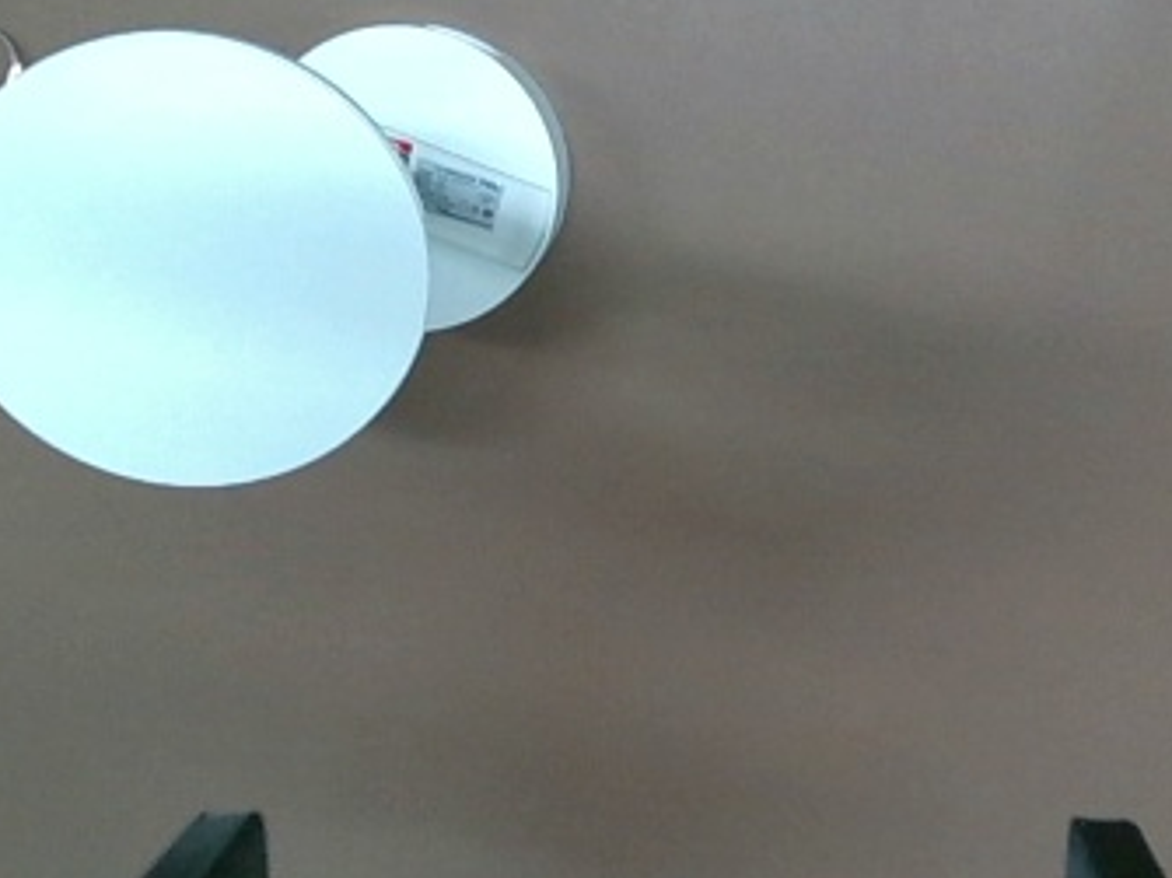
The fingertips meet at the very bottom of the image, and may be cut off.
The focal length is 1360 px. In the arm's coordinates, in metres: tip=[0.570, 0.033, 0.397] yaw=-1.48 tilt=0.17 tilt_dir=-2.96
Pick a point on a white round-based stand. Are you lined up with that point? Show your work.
White round-based stand: at (470, 120)
Going straight down, the gripper lands at: (713, 236)
Offset right in the picture ≈ -0.090 m
Offset up in the picture ≈ 0.051 m
Picture right, in the arm's axes = (cos(yaw), sin(yaw)) = (cos(-1.48), sin(-1.48)) = (0.091, -0.996)
Picture up, in the arm's axes = (-sin(yaw), cos(yaw)) = (0.996, 0.091)
Move = offset right × picture right + offset up × picture up = -0.090 × (0.091, -0.996) + 0.051 × (0.996, 0.091) = (0.043, 0.094) m
Goal = tip + move = (0.570, 0.033) + (0.043, 0.094) = (0.613, 0.127) m
Distance to move = √(0.043² + 0.094²) = 0.103 m
Lined up (within 0.02 m)? 0.103 ≥ 0.02, so no
